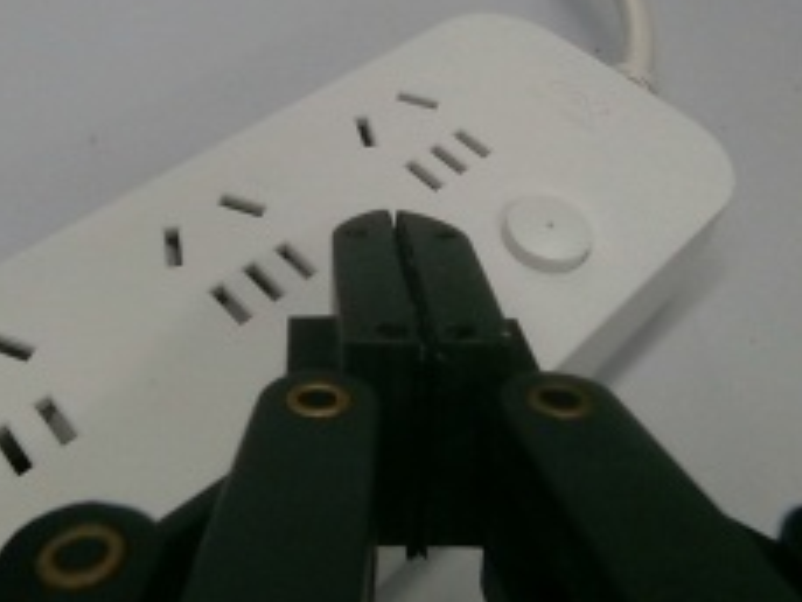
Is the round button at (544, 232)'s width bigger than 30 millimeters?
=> Nope
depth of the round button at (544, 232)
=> Approximately 12 centimeters.
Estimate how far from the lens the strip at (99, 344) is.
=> Somewhere near 11 centimeters.
